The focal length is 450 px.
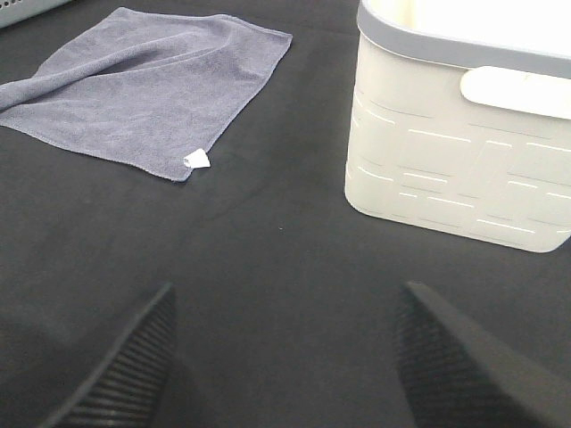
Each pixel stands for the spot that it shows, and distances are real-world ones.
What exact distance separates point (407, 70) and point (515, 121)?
0.275 feet

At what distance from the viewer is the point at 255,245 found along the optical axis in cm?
43.4

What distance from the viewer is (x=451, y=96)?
311mm

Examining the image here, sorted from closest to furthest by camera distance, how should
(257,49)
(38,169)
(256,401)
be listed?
(256,401) < (38,169) < (257,49)

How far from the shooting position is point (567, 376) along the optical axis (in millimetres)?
355

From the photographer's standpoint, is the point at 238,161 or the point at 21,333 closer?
the point at 21,333

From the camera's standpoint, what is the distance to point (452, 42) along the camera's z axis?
0.911 feet

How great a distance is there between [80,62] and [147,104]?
11.9 centimetres

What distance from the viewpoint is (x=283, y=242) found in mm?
436

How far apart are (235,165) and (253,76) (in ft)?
0.537

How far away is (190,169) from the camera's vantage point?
0.496 meters

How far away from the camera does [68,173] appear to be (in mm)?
494

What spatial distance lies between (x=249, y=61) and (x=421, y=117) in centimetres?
36.2

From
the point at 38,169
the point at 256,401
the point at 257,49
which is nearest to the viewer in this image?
the point at 256,401

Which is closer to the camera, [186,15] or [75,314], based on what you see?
[75,314]

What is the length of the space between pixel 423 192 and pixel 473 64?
13.9 centimetres

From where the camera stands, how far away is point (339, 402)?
0.341m

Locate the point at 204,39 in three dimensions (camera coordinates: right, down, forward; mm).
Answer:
(-118, -232, 653)

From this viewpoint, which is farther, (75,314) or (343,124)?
(343,124)

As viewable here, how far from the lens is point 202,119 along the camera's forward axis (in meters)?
0.551

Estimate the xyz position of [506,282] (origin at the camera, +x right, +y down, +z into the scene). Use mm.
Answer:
(200, 76, 409)

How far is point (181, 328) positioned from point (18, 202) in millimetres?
234

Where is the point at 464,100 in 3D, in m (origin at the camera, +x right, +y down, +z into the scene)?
(0.123, -0.068, 0.310)
